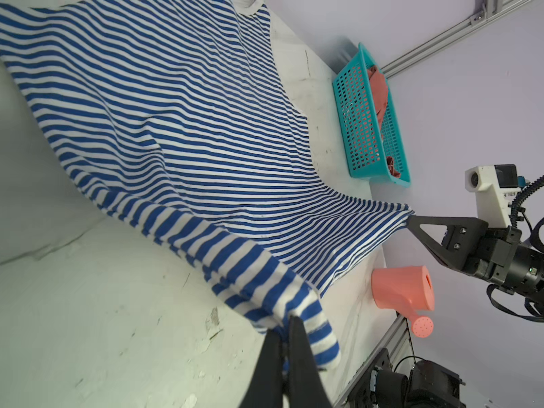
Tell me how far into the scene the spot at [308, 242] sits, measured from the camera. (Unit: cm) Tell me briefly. Depth: 31.3 cm.
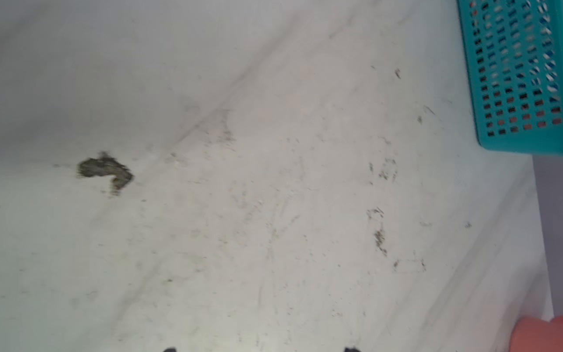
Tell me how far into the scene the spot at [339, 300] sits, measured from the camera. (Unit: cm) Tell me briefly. Depth: 27.3 cm.
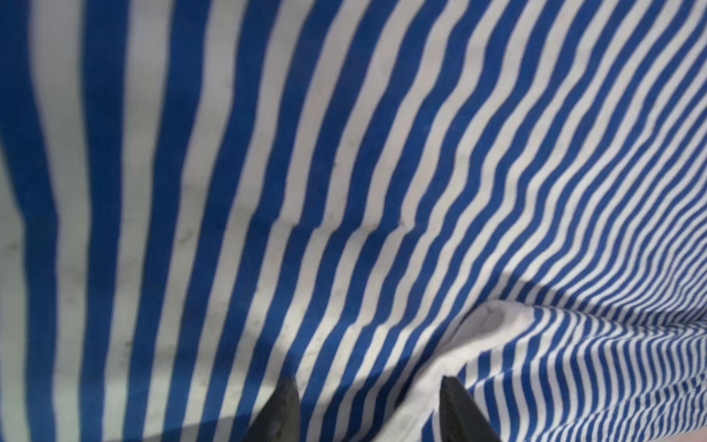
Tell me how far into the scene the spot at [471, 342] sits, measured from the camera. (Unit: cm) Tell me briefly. Depth: 12.0 cm.
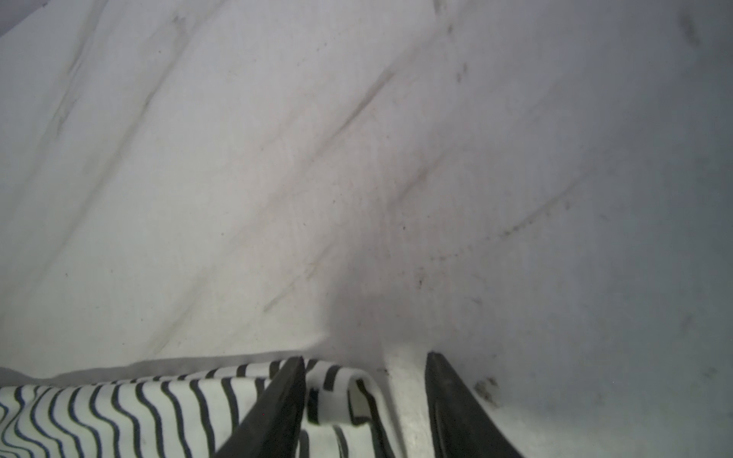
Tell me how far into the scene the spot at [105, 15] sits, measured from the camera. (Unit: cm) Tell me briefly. Depth: 14.0 cm.
